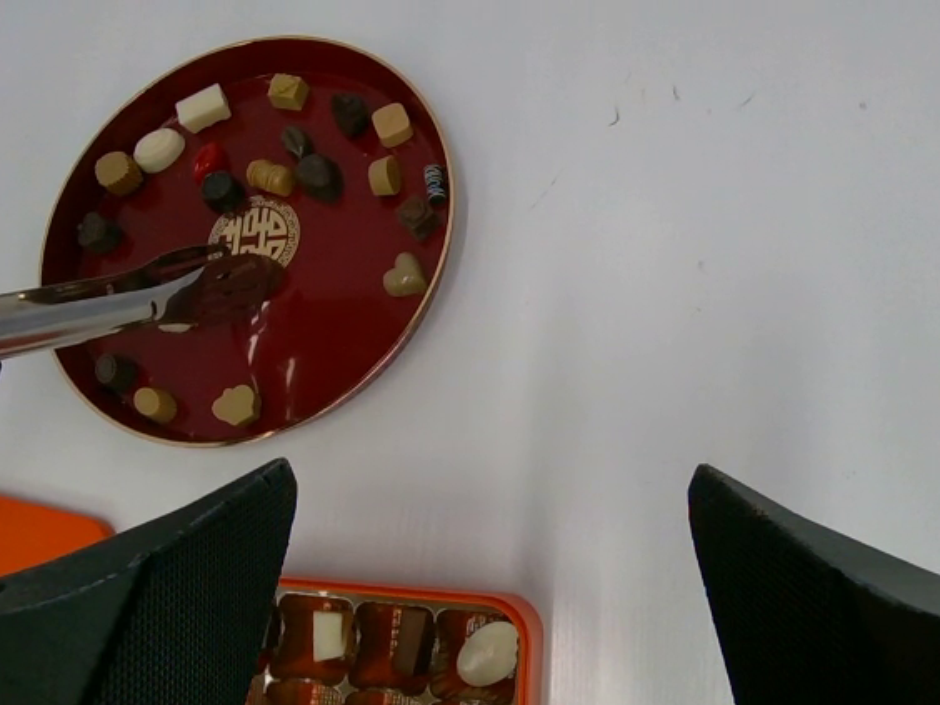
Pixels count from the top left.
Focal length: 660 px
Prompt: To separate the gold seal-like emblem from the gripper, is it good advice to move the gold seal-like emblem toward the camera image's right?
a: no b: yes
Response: a

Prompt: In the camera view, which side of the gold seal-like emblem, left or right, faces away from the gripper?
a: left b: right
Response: a

